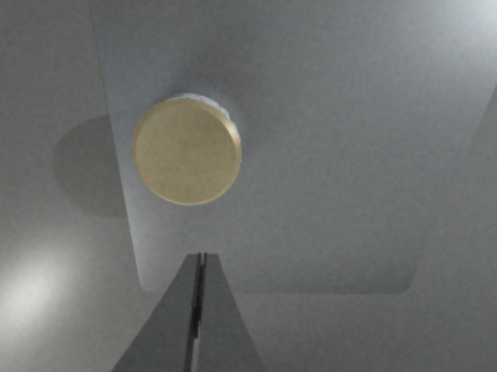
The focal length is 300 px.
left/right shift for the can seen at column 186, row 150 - left 2.0 cm
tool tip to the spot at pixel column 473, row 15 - 26.2 cm
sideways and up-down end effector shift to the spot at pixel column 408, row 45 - right 14.6 cm, up 8.2 cm
